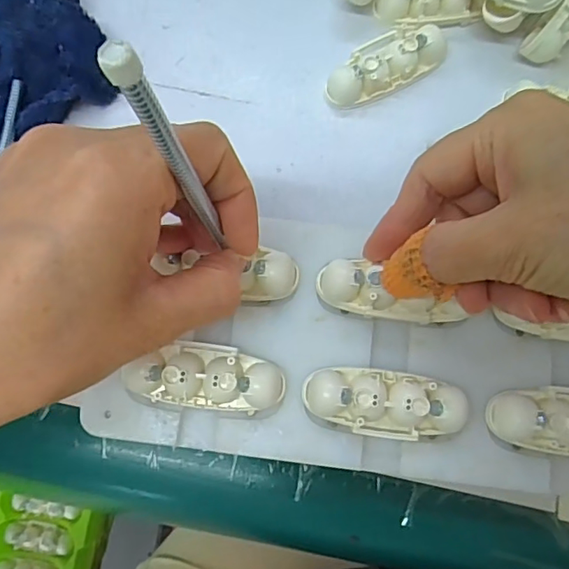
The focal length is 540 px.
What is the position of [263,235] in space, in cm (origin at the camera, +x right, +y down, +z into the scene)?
(-0.9, -2.1, 23.1)

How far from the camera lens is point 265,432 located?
0.216 meters

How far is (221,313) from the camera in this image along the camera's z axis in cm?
18.0

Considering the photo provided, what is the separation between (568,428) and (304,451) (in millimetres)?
100

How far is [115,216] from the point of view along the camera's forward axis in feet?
0.445

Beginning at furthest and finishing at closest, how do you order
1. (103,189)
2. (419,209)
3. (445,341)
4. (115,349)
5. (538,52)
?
(538,52) → (445,341) → (419,209) → (115,349) → (103,189)

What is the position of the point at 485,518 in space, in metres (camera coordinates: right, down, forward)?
(0.084, 0.098, 0.227)

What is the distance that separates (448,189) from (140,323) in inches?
4.60

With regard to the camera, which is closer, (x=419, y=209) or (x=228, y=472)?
(x=419, y=209)

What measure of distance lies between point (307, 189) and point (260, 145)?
3.2cm

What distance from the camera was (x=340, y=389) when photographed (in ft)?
0.674

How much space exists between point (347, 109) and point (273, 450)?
165 millimetres

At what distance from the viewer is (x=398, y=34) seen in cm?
26.2

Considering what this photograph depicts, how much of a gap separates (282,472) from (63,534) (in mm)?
345

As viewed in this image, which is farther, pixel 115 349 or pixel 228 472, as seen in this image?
pixel 228 472

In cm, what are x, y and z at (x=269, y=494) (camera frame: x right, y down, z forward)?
(-0.6, 9.0, 23.2)

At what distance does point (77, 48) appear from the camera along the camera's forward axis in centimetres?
25.5

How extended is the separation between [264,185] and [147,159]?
0.395 ft

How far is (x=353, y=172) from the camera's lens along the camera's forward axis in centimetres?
25.9

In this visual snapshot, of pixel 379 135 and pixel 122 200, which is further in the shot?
pixel 379 135

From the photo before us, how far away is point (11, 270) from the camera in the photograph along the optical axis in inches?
5.18

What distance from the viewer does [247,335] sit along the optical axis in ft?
0.740

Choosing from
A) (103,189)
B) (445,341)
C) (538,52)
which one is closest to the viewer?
(103,189)
